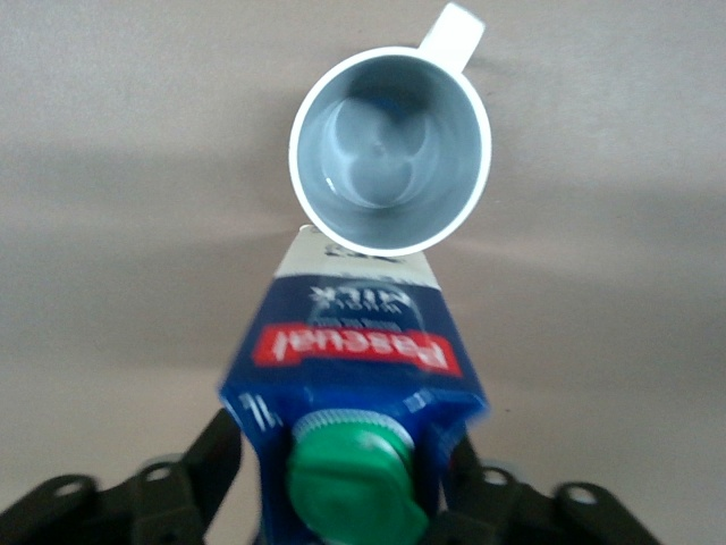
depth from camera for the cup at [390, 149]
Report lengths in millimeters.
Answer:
~264mm
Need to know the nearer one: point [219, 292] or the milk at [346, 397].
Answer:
The milk at [346, 397]
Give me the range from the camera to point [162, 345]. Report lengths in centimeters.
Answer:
~30.6cm
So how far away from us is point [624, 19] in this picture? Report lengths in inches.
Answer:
~9.7in
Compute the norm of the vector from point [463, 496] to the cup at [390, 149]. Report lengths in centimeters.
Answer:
~20.6cm
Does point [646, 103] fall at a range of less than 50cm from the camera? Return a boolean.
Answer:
True
